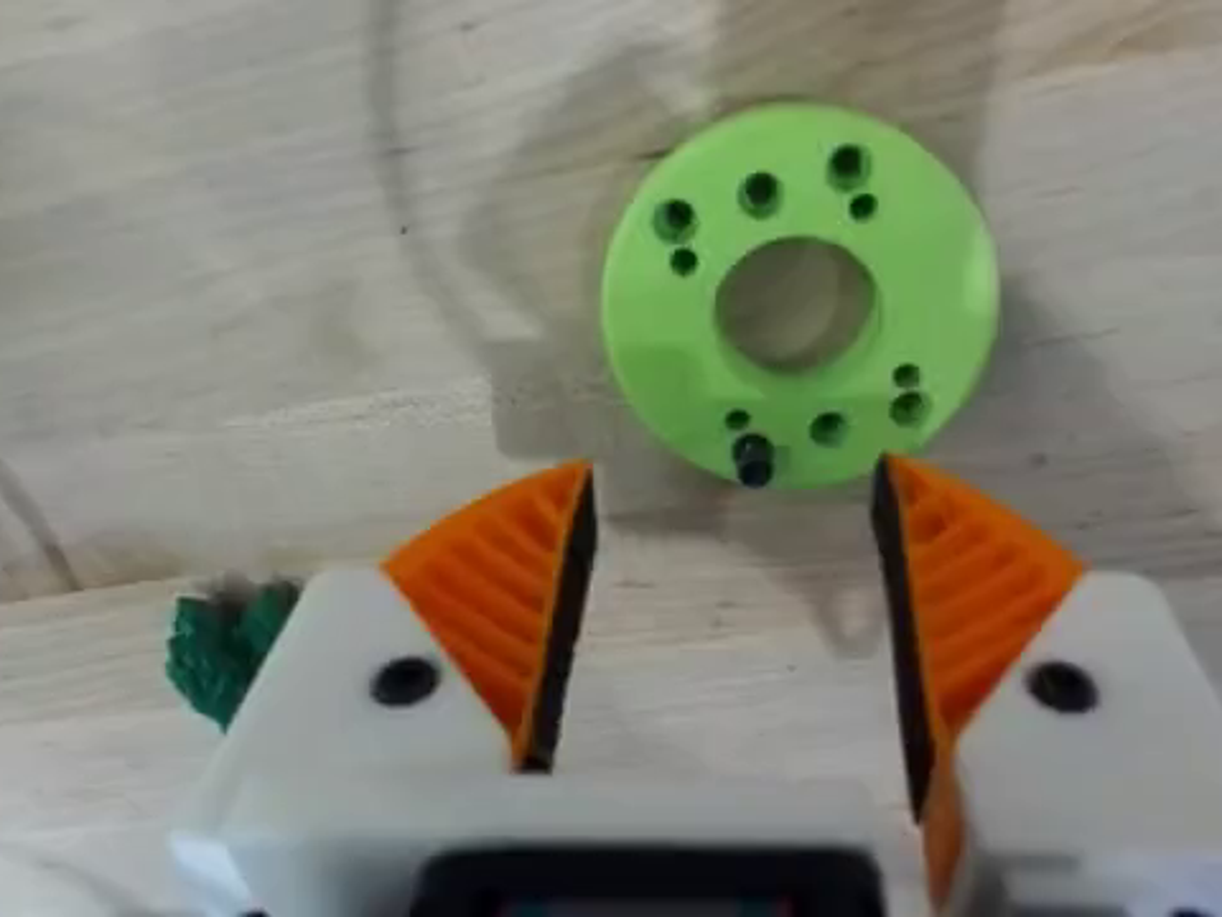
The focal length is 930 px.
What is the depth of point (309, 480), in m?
0.257
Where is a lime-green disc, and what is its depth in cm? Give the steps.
Location: (793, 169)
Edge pixels: (602, 295), (996, 295)
Apparent size = 996 - 602 = 394 px
Physical size: about 8.7 cm
Depth = focal length * physical size / apparent size = 930 * 8.7 / 394 = 20.5 cm
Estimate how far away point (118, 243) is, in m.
0.231
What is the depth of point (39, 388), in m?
0.249
